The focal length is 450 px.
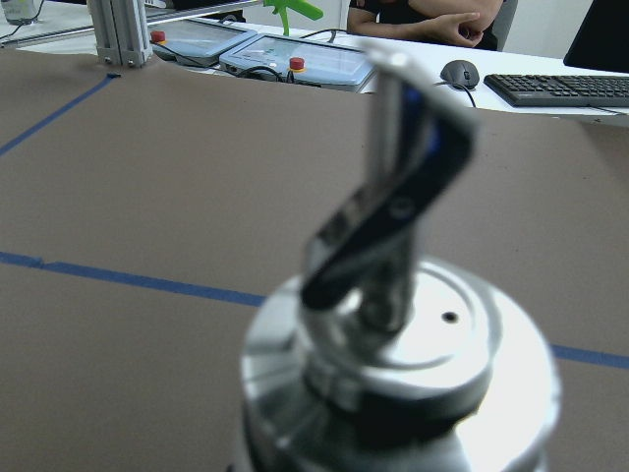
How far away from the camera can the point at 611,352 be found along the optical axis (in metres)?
0.29

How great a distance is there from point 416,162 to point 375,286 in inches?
1.68

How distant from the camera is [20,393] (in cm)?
24.3

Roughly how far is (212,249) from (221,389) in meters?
0.12

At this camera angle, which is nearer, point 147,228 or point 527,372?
point 527,372

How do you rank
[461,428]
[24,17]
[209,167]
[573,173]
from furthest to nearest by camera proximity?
1. [24,17]
2. [573,173]
3. [209,167]
4. [461,428]

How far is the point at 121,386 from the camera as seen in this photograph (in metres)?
0.25

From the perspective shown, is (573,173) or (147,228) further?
(573,173)

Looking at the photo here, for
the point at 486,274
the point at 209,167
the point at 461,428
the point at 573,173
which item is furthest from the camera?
the point at 573,173

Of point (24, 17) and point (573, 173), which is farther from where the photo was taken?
point (24, 17)

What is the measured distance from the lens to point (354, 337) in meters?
0.14

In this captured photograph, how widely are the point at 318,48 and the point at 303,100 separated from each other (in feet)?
1.59

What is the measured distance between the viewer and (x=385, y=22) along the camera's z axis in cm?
142.3

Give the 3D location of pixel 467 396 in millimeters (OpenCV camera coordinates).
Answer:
(45, 48, 134)

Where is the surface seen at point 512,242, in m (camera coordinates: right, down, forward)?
(0.165, 0.007, 0.380)

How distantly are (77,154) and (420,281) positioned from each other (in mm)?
401

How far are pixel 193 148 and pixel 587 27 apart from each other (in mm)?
559

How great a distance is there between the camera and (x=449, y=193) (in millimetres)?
434

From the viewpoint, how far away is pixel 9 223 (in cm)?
35.3

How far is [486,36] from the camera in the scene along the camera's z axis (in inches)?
56.87

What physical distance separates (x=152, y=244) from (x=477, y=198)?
11.52 inches

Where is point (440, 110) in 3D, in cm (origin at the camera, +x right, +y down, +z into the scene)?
(2.9, -2.9, 10.5)

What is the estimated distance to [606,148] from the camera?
0.53m
